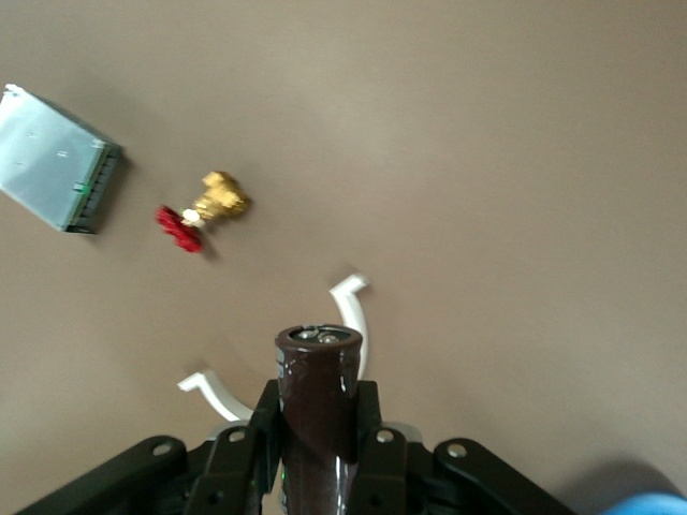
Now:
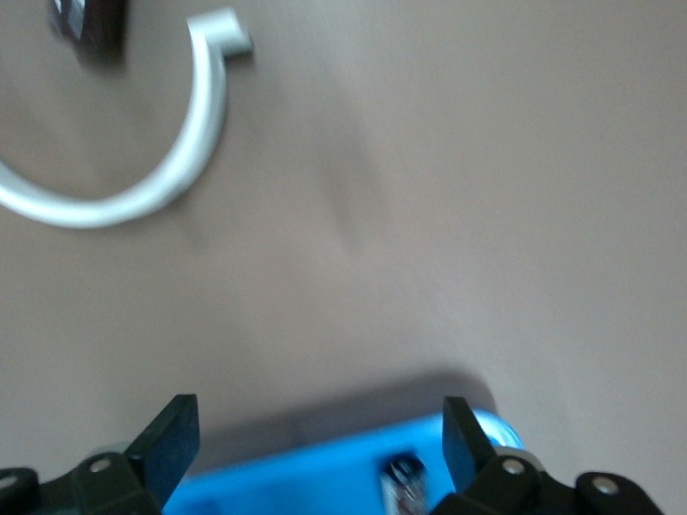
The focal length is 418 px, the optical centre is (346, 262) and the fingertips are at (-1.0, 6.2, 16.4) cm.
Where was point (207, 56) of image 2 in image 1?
[347, 302]
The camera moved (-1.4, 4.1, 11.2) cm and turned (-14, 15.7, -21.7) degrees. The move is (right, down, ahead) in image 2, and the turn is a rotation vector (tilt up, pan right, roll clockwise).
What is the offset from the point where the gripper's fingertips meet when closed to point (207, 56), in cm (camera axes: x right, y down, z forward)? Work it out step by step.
In image 1: (347, 302)
Lens distortion: small
Corrected for the turn = (347, 302) rotated by (14, -15.7, 21.7) degrees = (235, 176)
Shift in y = 176 - 56 = 120 px
Pixels from centre = 176 - 262 = -86 px
Depth = (focal length * move down - pixels from centre * move ahead) / shift = (418 * 4.1 - (-86) * 11.2) / 120 = (1713.8 - (-963.2)) / 120 = 2677 / 120 = 22.3 cm
Right of the camera ~ -7.5 cm
Down from the camera ~ -11.2 cm
From the fingertips = (right, down, depth) - fingertips = (-7.5, -11.2, 22.3) - (-1.0, 6.2, 16.4) = (-6.5, -17.4, 5.9) cm
Between the fingers? no
